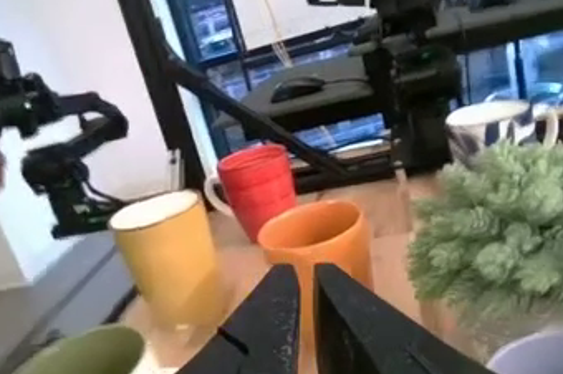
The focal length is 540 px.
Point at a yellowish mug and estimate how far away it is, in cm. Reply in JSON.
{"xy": [158, 225], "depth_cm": 48.1}
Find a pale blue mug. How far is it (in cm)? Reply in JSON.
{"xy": [486, 123], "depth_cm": 51.6}
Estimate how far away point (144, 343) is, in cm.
35.2
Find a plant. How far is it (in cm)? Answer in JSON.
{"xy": [545, 235], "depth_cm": 29.9}
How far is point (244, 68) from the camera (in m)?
3.594
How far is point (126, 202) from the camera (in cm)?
92.1
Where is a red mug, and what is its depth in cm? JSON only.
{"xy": [254, 176], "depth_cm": 62.5}
